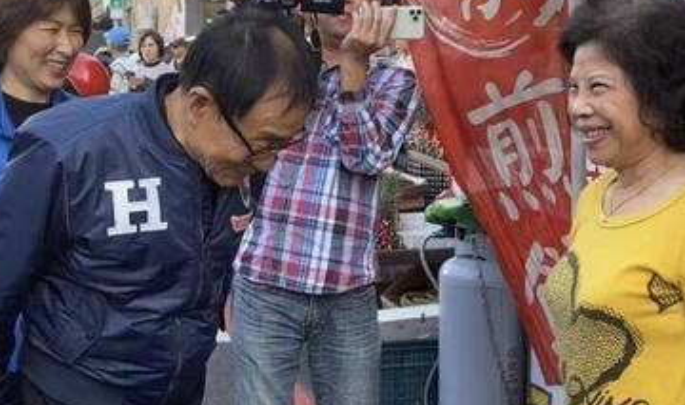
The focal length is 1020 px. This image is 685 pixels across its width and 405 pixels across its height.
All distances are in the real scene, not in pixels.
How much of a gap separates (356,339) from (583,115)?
1.27 metres

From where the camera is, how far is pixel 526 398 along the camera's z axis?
14.4 ft

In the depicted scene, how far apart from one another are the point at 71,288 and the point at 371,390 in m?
1.30

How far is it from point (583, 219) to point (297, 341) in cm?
111

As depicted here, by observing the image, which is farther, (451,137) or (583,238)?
(451,137)

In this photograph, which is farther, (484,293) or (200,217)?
(484,293)

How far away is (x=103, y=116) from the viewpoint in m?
2.15

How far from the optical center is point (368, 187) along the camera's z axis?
10.1ft

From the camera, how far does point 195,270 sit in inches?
84.9

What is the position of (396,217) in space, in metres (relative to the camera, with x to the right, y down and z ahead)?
(0.33, 0.10, 6.42)

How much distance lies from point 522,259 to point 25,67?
1820 millimetres

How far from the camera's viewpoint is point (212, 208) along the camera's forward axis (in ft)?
7.23

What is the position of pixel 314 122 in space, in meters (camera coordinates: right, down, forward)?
(-0.08, -0.24, 3.04)

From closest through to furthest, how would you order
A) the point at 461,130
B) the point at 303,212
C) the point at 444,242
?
the point at 303,212 < the point at 461,130 < the point at 444,242

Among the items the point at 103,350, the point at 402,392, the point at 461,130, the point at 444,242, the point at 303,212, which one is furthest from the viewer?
the point at 444,242

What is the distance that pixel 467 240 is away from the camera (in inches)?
171

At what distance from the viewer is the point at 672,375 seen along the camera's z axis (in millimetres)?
1931

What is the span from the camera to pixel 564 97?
3469 millimetres

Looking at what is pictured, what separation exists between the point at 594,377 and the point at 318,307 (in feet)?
3.75

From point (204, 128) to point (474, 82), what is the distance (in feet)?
5.73

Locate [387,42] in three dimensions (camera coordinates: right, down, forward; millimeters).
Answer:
(124, -452, 2919)

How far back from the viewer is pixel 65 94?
328 centimetres

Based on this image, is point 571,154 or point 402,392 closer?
point 571,154
